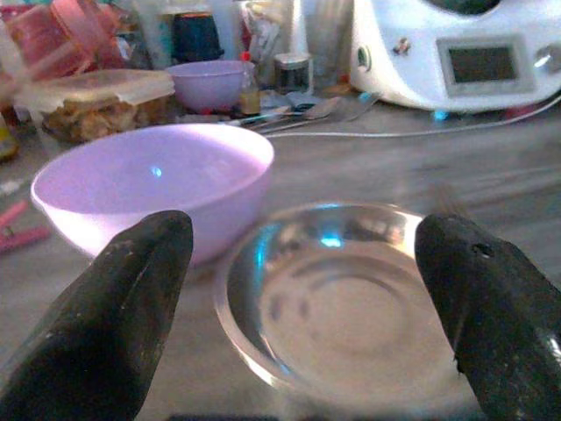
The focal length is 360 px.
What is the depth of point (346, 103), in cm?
54.1
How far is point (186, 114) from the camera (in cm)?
49.7
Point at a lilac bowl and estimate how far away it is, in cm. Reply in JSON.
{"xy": [157, 186], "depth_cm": 25.2}
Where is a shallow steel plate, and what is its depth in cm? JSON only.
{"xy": [337, 298], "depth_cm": 18.8}
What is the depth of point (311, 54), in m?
0.620
